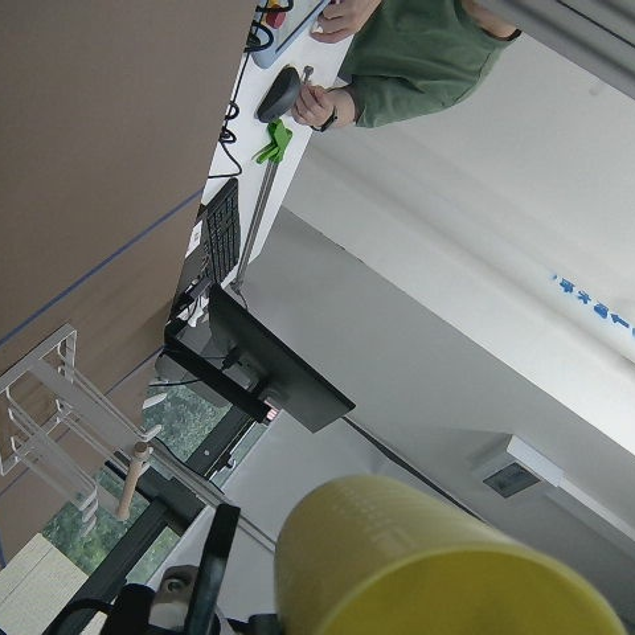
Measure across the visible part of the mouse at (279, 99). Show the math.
Real size ≈ 10.3 cm
Edge pixels: (265, 122), (297, 70)
Size in the image = √((297 - 265)² + (122 - 70)²) = 61 px
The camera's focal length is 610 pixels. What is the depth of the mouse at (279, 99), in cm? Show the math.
Depth = focal length · real size / size in the image = 610 · 10.3 / 61 = 103.0 cm
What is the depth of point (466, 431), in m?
2.651
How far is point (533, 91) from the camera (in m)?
2.320
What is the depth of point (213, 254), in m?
1.374
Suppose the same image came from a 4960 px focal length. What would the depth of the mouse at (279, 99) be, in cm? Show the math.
Depth = focal length · real size / size in the image = 4960 · 10.3 / 61 = 837.5 cm
